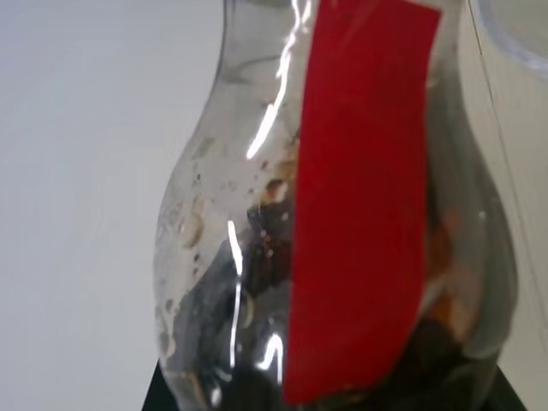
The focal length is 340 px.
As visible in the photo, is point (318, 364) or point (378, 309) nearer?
point (318, 364)

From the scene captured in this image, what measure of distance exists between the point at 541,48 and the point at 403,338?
25.9 centimetres

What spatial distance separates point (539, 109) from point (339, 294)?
0.225 m

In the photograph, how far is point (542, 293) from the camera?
0.212 m

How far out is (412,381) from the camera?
5.3 cm

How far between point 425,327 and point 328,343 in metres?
0.018

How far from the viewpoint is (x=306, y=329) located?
0.070 meters

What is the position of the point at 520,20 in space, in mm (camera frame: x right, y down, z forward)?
(175, -133, 236)

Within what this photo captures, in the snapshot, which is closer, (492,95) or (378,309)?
(378,309)

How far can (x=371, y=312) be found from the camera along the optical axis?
8.0cm

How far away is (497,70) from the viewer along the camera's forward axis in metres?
0.250

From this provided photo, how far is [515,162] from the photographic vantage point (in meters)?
0.234

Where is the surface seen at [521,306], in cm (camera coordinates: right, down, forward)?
(16.5, 6.7, 22.1)

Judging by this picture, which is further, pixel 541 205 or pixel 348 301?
pixel 541 205

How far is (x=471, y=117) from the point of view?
26.8cm

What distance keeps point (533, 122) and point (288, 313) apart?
24.3cm

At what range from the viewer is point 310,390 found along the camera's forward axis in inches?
2.20

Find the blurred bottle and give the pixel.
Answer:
(342, 223)
